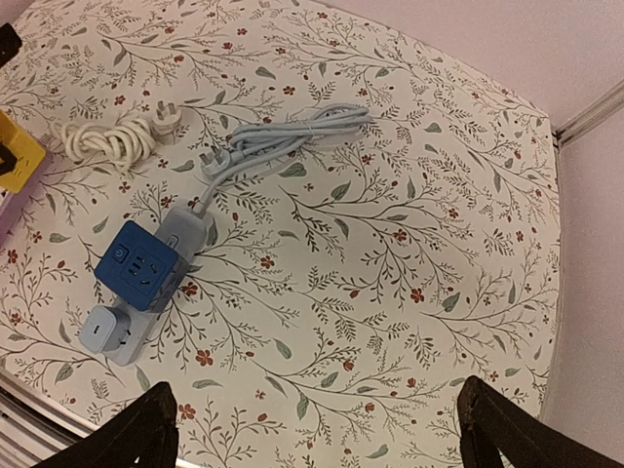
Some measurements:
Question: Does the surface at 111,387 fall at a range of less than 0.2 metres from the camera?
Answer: No.

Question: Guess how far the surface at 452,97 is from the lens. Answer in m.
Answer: 0.488 metres.

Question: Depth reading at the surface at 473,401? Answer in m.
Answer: 0.082 metres.

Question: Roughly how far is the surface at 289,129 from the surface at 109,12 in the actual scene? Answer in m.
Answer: 0.427 metres.

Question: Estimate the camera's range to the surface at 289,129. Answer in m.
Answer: 0.367 metres.

